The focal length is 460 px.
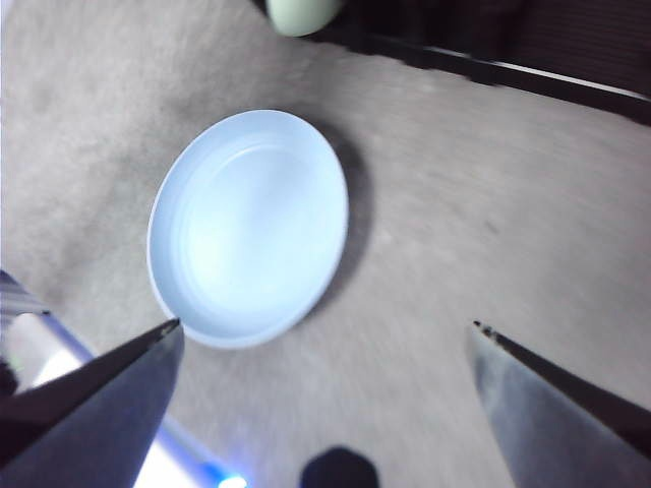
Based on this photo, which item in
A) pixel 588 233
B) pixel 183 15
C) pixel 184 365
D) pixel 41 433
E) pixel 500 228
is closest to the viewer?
pixel 41 433

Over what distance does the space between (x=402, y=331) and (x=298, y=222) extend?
124 millimetres

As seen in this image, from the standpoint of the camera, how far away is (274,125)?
394 mm

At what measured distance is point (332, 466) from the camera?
1.075ft

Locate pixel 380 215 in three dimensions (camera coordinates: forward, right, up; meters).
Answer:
(0.354, 0.036, 0.021)

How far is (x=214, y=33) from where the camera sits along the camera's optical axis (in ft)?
1.557

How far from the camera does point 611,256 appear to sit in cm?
28.1

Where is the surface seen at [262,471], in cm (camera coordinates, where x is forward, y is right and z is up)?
(34.9, -5.4, -17.4)

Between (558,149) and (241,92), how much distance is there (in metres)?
0.287

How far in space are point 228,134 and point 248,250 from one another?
0.107 metres

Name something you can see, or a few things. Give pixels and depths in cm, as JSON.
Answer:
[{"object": "rack", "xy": [570, 76], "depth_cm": 29.5}, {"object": "blue plate", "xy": [249, 224], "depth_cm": 40.0}]

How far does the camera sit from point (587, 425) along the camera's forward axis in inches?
3.35

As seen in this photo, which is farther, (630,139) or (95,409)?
(630,139)

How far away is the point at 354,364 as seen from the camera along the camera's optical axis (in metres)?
0.337

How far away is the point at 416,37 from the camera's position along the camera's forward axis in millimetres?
344

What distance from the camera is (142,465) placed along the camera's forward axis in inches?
4.31

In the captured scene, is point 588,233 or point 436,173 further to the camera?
point 436,173

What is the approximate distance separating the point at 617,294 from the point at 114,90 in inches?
20.77
